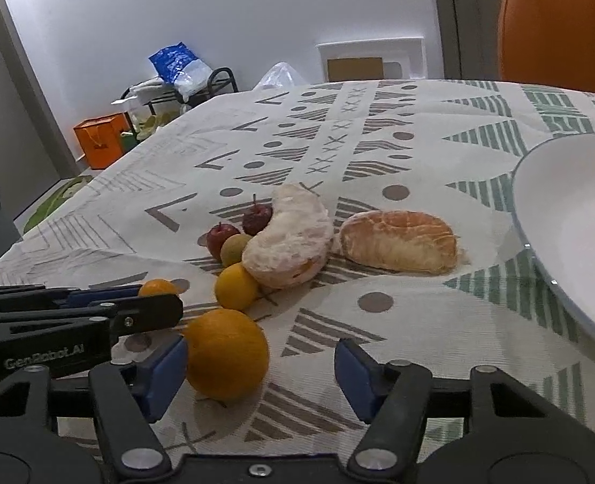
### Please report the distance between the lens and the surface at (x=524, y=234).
Approx. 16.5 centimetres.

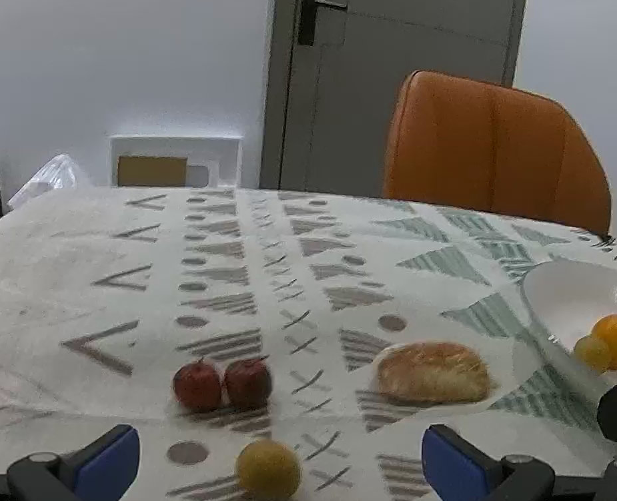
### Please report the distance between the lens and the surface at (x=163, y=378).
Approx. 24.5 centimetres.

